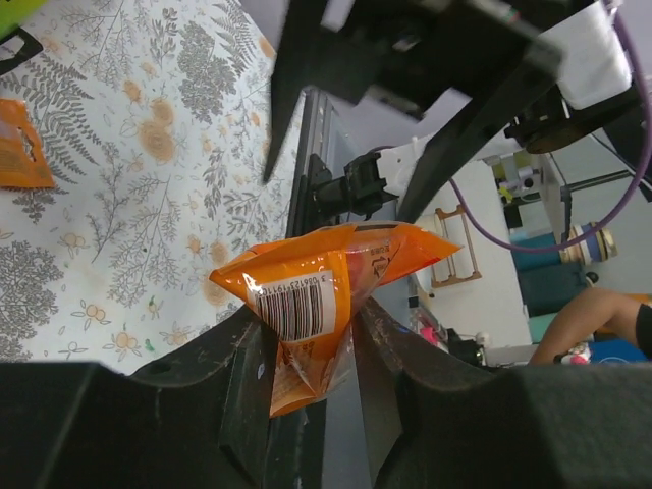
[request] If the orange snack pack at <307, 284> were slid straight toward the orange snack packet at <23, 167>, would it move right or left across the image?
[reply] left
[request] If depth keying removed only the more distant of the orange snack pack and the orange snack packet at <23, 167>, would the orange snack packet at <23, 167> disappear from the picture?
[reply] yes
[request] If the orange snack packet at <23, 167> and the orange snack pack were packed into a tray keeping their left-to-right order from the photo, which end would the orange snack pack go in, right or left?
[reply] right
